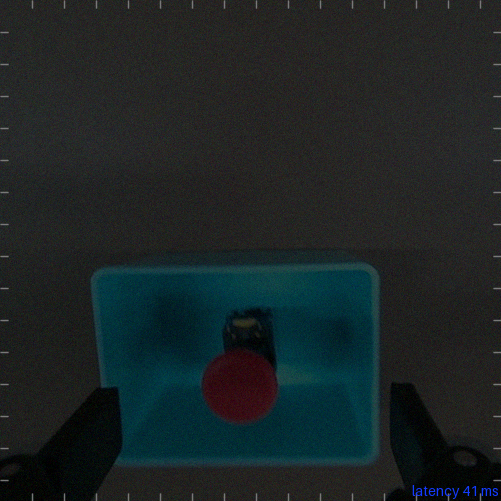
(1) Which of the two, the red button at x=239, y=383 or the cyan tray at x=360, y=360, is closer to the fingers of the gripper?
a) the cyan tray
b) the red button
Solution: b
